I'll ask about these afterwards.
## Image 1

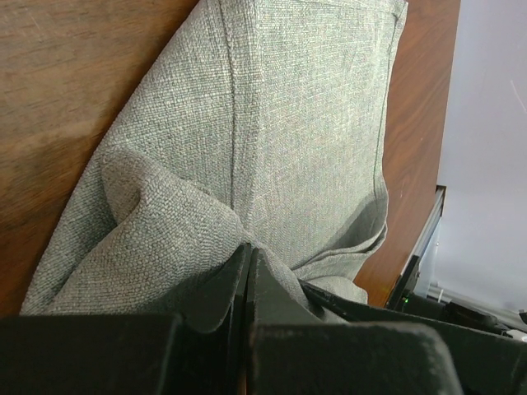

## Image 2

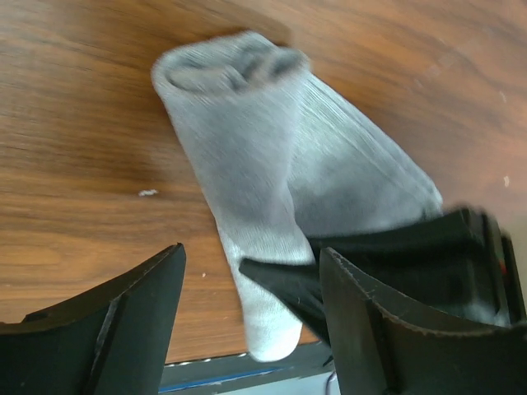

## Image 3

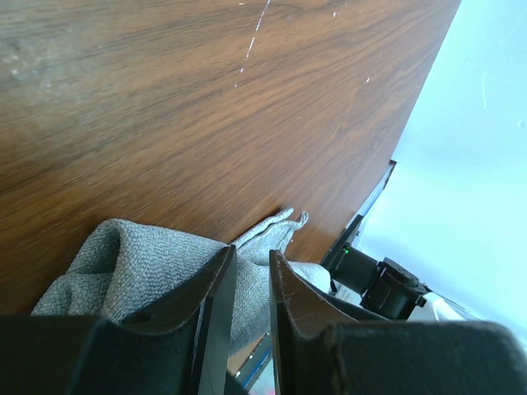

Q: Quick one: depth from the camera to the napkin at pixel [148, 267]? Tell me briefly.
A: About 0.09 meters.
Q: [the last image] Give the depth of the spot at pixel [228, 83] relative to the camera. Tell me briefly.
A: Roughly 0.11 meters.
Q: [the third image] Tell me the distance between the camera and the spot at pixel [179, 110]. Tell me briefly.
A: Looks like 0.09 meters.
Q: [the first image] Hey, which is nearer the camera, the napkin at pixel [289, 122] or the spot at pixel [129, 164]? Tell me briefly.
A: The spot at pixel [129, 164].
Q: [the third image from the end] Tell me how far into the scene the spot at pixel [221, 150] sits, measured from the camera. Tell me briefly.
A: 0.13 meters or so.
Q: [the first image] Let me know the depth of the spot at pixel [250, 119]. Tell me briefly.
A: Maybe 0.14 meters.
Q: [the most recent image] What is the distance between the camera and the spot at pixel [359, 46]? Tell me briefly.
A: The spot at pixel [359, 46] sits about 0.19 meters away.
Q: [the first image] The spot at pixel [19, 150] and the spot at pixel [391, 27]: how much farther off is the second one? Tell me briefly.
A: Depth difference is 0.17 meters.
